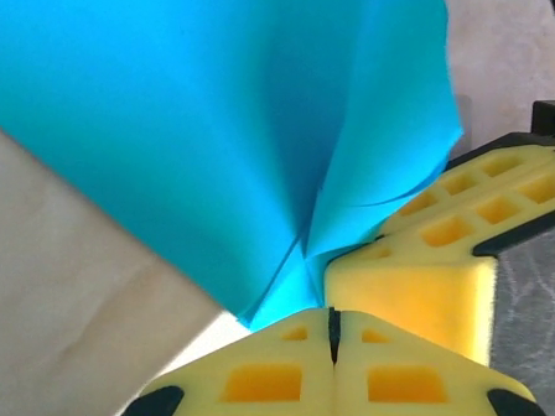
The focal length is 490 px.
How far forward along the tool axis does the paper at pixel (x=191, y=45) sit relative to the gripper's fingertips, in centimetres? 2
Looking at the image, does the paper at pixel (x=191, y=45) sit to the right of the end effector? No.
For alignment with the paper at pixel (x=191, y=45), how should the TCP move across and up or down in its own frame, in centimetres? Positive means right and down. [-3, -5]
